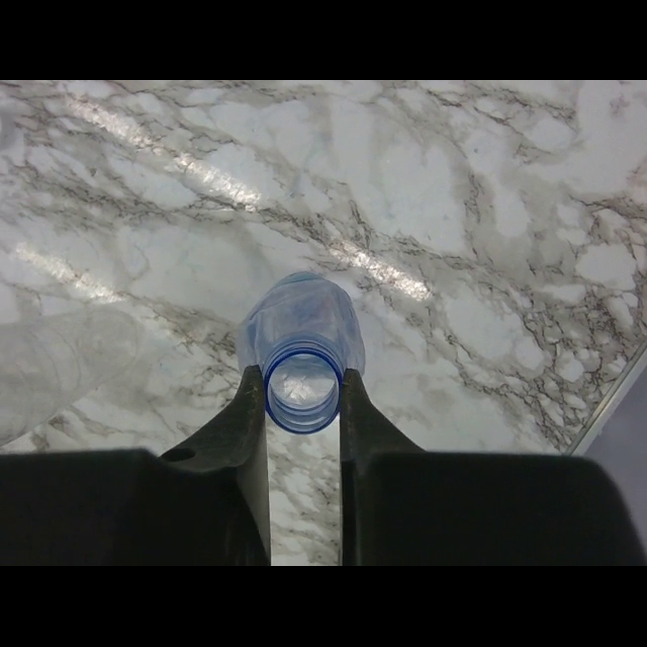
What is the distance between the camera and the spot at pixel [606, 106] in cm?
32.7 cm

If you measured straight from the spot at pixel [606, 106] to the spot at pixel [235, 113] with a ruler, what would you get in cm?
30.8 cm

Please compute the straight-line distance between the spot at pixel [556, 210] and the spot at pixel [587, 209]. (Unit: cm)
2.8 cm

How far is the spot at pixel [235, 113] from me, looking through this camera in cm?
31.9 cm

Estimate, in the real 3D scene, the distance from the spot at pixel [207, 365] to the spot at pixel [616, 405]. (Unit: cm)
38.5 cm

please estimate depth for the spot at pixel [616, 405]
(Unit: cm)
37.4 cm

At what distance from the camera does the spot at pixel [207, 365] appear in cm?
35.2 cm

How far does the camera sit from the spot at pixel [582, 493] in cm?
3.1 cm

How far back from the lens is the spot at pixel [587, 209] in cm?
34.1 cm

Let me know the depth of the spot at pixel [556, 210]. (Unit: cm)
34.0 cm

